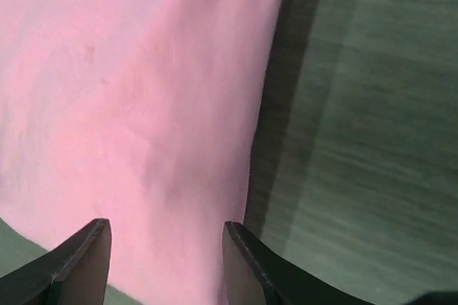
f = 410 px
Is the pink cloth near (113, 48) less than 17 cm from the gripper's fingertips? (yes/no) yes
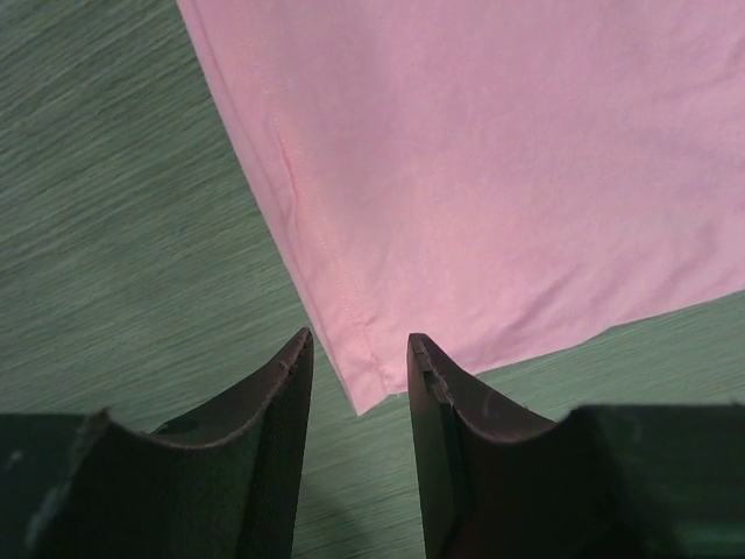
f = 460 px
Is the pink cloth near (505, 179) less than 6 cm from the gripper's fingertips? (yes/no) no
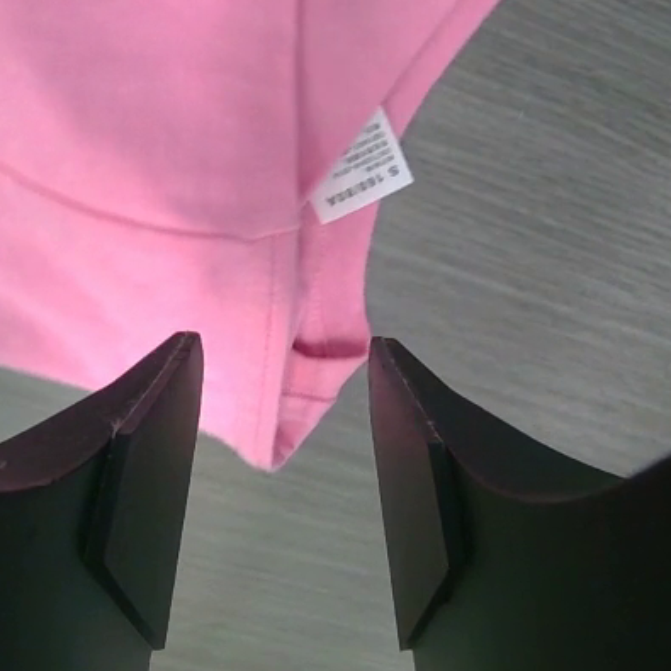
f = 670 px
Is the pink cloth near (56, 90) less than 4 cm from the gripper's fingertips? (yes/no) no
